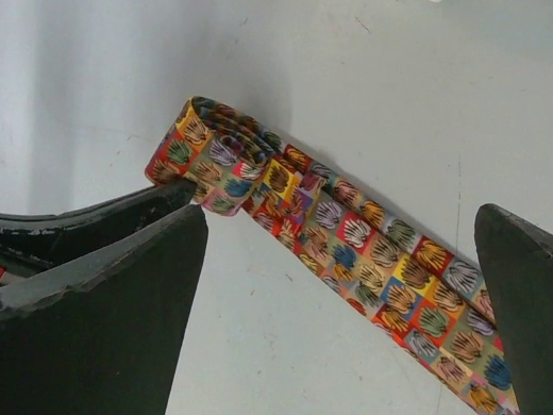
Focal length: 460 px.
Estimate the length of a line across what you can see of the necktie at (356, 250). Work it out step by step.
Physical size: about 6.6 cm
Endpoints: (330, 287), (386, 209)
Size in the image = sqrt((386 - 330)^2 + (287 - 209)^2) = 96 px
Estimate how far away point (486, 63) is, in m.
0.260
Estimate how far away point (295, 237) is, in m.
0.318
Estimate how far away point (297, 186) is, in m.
0.311
